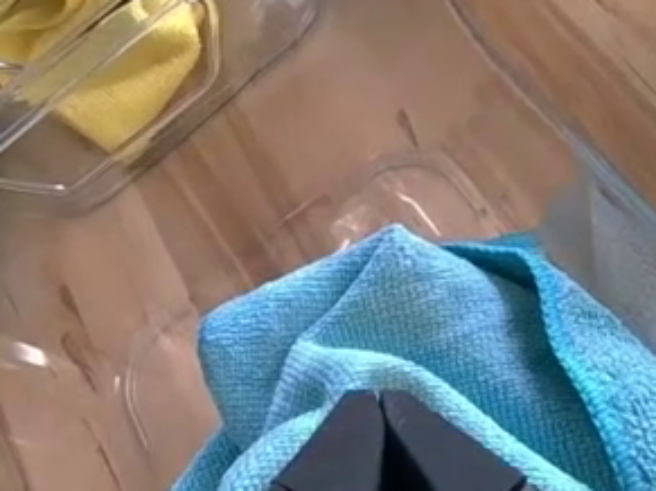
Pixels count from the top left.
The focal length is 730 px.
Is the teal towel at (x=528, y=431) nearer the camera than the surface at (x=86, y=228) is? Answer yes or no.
Yes.
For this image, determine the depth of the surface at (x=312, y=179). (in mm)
272 millimetres.
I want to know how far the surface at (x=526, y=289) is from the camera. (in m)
0.188 metres.
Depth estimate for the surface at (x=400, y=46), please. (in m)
0.280 metres.
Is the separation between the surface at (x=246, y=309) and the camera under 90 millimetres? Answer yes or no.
No.
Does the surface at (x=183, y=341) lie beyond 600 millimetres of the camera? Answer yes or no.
No.
